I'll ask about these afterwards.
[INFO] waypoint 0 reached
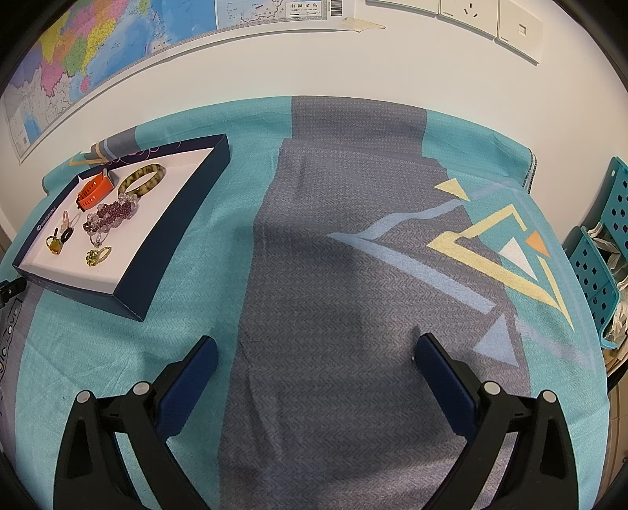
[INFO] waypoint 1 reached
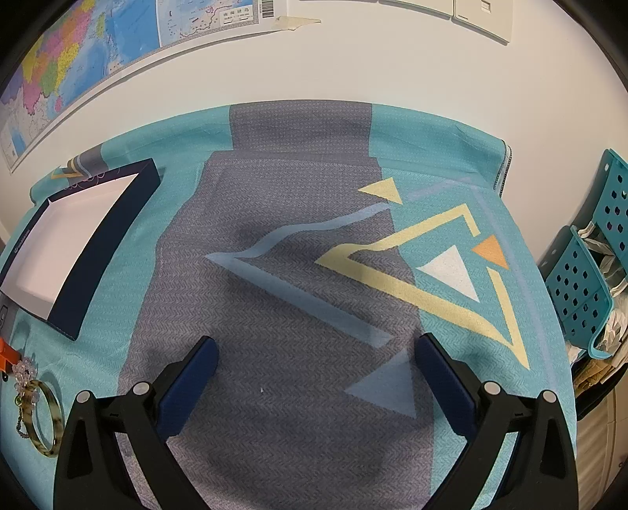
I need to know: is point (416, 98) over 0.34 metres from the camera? no
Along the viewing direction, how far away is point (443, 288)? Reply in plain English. That's 0.121 metres.
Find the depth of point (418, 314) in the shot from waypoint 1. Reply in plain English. Roughly 0.118 metres.
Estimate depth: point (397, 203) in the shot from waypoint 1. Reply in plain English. That's 0.174 metres.
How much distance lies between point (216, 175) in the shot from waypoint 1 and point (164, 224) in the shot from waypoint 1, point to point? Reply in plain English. Just about 0.066 metres.
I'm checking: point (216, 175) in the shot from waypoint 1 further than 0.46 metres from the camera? no
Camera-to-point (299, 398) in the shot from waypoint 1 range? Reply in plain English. Looks like 0.097 metres.
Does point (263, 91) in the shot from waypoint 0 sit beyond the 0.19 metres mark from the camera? yes
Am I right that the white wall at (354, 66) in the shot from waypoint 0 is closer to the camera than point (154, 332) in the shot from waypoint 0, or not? no
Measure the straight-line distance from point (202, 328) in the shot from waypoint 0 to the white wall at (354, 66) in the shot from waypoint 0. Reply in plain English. About 0.306 metres, straight-line.
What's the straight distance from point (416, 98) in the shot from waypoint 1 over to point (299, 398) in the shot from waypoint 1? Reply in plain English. Roughly 0.314 metres.
